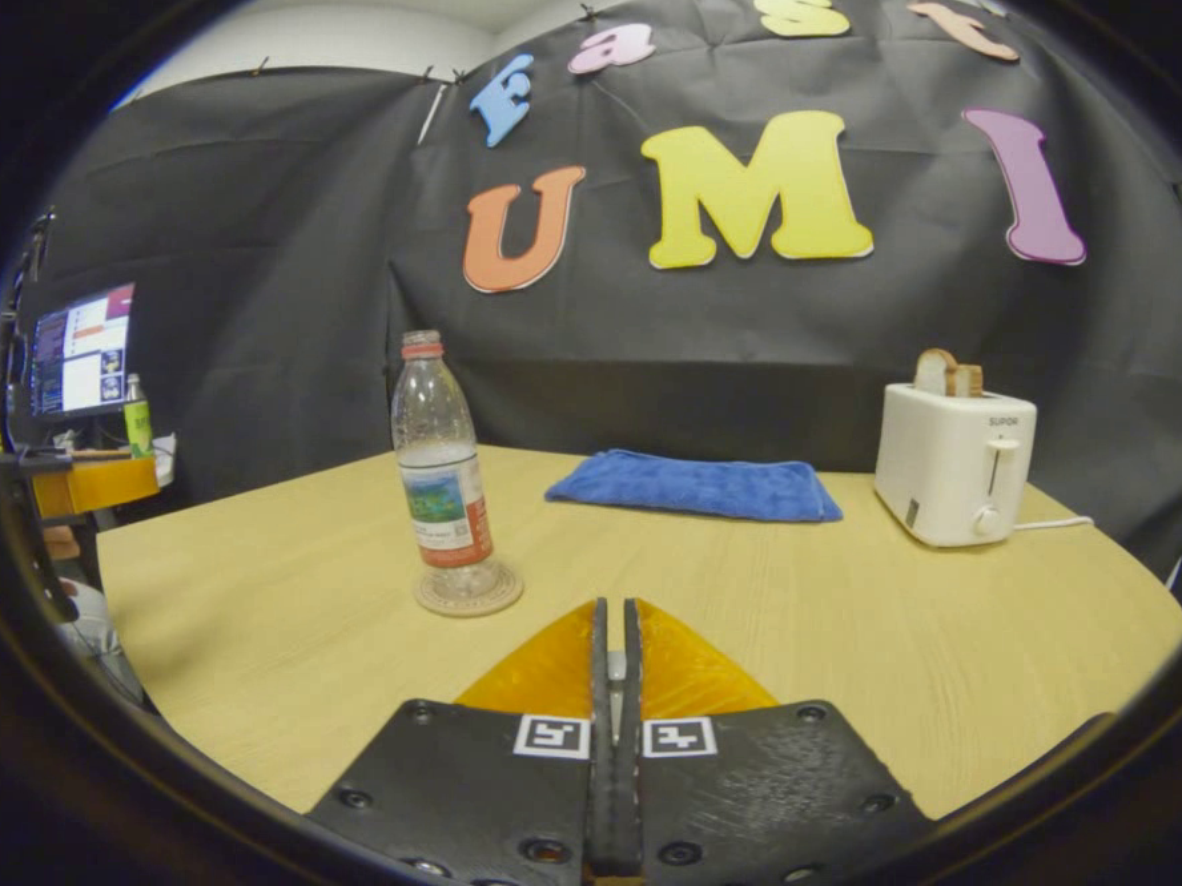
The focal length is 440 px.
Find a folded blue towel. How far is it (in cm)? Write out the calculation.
Pixel: (695, 486)
Endpoints: (563, 477), (830, 495)
Size in the image = √((830 - 563)² + (495 - 477)²) = 268 px
True size ≈ 35.5 cm
Distance = focal length · true size / size in the image = 440 · 35.5 / 268 = 58.3 cm
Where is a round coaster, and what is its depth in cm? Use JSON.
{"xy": [469, 591], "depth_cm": 31.3}
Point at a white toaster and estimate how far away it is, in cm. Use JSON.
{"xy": [953, 463], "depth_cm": 31.9}
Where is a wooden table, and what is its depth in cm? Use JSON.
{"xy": [832, 620], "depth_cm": 26.8}
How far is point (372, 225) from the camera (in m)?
1.001
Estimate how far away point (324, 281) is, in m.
0.955
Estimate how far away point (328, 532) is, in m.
0.432
